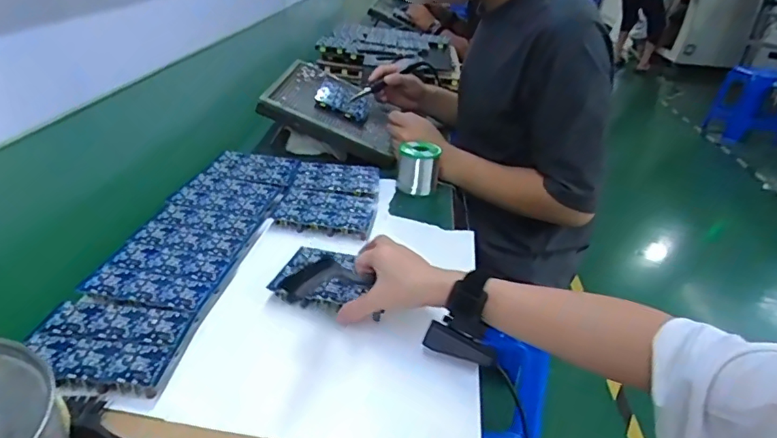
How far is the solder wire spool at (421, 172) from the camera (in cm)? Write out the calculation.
Opposite edges: (419, 141), (419, 196)
Actual span ≈ 8.9 cm
Apparent span = 196 - 141 = 55 px
Focal length ≈ 510 px
Distance = focal length · actual span / apparent span = 510 · 8.9 / 55 = 82.5 cm
